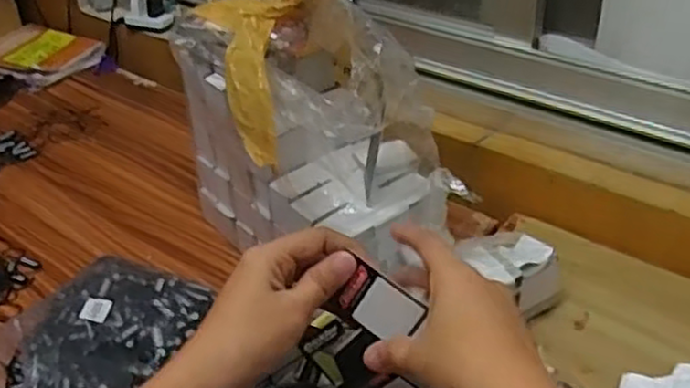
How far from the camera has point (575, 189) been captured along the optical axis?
2.619 feet

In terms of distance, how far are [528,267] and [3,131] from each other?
76.4 centimetres

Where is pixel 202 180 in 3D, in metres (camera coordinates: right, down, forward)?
(-0.158, -0.016, 0.789)

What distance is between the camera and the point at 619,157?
76.1 cm

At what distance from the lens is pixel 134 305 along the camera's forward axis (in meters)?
0.65

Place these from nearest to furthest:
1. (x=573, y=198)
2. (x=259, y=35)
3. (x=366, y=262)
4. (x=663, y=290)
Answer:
(x=366, y=262) → (x=259, y=35) → (x=663, y=290) → (x=573, y=198)

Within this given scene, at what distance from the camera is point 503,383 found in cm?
29.9

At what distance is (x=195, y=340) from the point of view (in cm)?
35.5

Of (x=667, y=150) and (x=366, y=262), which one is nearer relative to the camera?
(x=366, y=262)

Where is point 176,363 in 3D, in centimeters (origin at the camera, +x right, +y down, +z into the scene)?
(-8.1, 8.1, 34.6)

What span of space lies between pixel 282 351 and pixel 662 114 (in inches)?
21.43

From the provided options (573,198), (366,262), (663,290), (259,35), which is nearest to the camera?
(366,262)

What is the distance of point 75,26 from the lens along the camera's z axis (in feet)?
4.13

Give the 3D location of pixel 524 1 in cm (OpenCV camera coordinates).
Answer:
(20.1, -21.8, 80.0)

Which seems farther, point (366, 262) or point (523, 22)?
point (523, 22)

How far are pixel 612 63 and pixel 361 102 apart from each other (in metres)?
0.38

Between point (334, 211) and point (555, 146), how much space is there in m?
0.32

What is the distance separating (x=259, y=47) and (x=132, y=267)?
272 millimetres

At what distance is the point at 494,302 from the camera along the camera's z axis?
341mm

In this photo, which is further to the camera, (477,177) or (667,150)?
(477,177)

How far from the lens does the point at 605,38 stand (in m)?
0.77

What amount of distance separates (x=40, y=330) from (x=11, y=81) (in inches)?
24.64

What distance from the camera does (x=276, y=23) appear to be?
59.3 cm
